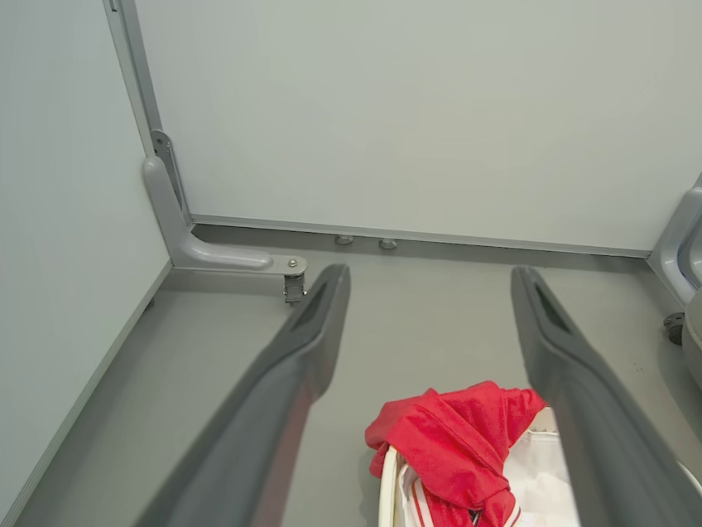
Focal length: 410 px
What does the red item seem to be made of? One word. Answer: Fabric
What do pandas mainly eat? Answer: Pandas mainly eat bamboo.
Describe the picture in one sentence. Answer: Two dark grey gripper fingers reach over a pale basket with red cloth draped on its edge, on a grey floor enclosed by white panels on wheeled stands.
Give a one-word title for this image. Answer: Laundry
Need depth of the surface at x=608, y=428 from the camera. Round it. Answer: 0.06 m
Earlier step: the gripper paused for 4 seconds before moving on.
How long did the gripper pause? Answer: 4 seconds
